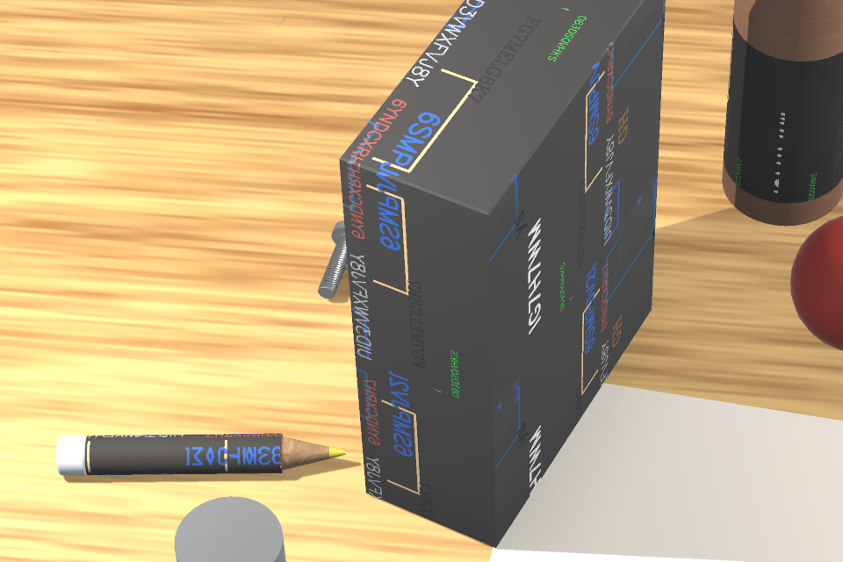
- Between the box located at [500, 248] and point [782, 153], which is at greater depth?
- point [782, 153]
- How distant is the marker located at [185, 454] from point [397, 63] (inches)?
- 10.4 in
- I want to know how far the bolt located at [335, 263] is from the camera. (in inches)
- 47.3 in
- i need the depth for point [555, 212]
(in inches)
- 40.3 in
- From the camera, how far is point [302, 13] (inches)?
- 52.3 in
